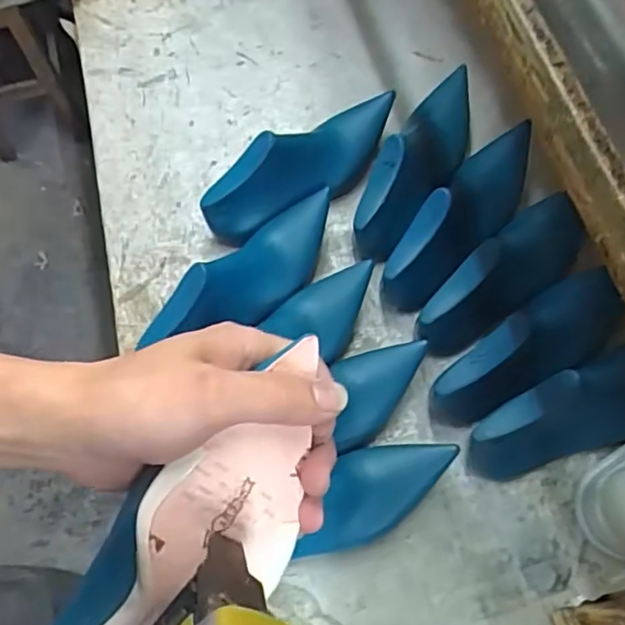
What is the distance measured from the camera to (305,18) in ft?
2.710

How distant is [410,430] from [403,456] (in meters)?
0.057

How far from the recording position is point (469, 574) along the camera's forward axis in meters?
0.541

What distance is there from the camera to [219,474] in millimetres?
273

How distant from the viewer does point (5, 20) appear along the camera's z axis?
1.191 m

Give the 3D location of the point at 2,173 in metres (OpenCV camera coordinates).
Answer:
(-0.764, -0.342, 1.481)

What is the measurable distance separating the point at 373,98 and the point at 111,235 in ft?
1.114

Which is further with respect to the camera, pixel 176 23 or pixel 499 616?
pixel 176 23

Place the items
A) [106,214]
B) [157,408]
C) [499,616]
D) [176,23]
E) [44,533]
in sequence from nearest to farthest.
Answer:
[157,408] → [499,616] → [106,214] → [176,23] → [44,533]

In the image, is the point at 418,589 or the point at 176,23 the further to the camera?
the point at 176,23

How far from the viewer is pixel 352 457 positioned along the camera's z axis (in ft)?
1.819

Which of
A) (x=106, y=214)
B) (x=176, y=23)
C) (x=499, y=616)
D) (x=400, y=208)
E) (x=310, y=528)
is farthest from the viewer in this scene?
(x=176, y=23)

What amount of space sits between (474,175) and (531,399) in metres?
0.273

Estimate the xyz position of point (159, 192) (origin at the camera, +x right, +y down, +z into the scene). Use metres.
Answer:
(-0.180, -0.141, 0.706)

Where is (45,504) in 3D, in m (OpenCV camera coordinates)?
(-0.533, 0.383, 1.199)

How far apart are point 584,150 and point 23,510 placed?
48.45 inches

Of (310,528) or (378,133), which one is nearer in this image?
(310,528)

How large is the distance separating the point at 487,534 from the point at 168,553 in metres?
0.374

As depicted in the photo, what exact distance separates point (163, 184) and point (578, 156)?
1.637 feet

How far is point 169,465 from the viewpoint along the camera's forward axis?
26.6 cm

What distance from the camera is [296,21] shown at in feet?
2.710

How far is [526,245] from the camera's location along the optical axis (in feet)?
1.994

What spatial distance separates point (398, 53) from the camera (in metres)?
0.824
